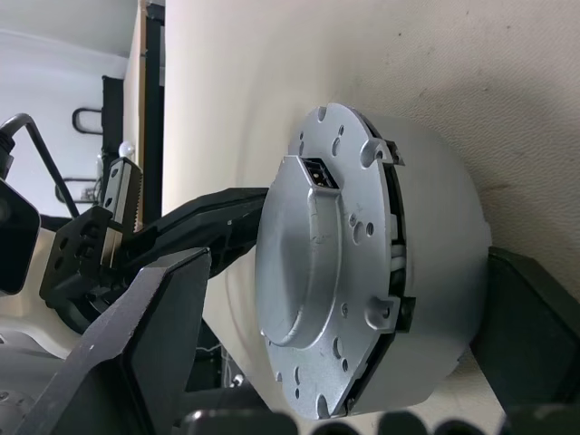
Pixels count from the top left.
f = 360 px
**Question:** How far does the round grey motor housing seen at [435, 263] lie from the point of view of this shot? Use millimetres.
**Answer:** 79 mm

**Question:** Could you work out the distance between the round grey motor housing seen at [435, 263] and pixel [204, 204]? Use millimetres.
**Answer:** 97 mm

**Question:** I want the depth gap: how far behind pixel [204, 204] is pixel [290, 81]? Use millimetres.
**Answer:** 41 mm

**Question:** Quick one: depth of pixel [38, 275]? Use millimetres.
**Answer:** 151 mm

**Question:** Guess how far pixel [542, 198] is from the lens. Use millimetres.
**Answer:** 83 mm

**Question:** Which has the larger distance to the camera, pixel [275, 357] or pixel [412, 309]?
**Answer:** pixel [275, 357]

